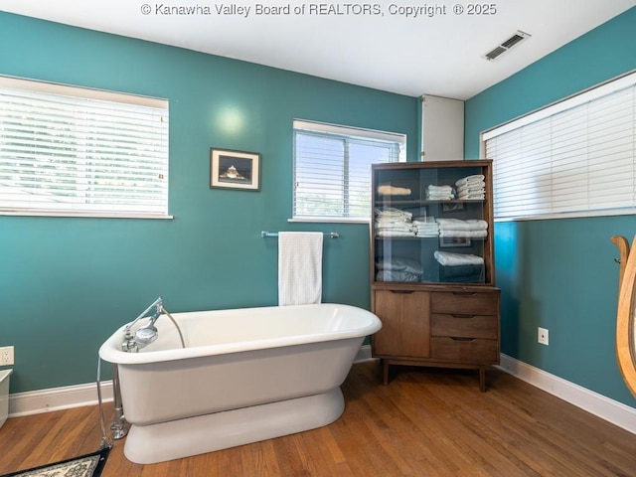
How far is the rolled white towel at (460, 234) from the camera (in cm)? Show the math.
Edge pixels: (439, 235), (487, 234)
Physical span ≈ 38.0 cm
Span in pixels = √((487 - 439)² + (235 - 234)²) = 48 px
Focal length ≈ 290 px
Distance from the camera = focal length × physical span / span in pixels = 290 × 38.0 / 48 = 229.6 cm
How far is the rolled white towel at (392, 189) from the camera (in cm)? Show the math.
Edge pixels: (377, 189), (411, 191)
Physical span ≈ 27.8 cm
Span in pixels = √((411 - 377)² + (191 - 189)²) = 34 px
Distance from the camera = focal length × physical span / span in pixels = 290 × 27.8 / 34 = 237.1 cm
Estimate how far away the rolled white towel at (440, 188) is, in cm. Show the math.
Edge pixels: (427, 187), (453, 189)
Physical span ≈ 21.6 cm
Span in pixels = √((453 - 427)² + (189 - 187)²) = 26 px
Distance from the camera = focal length × physical span / span in pixels = 290 × 21.6 / 26 = 240.9 cm
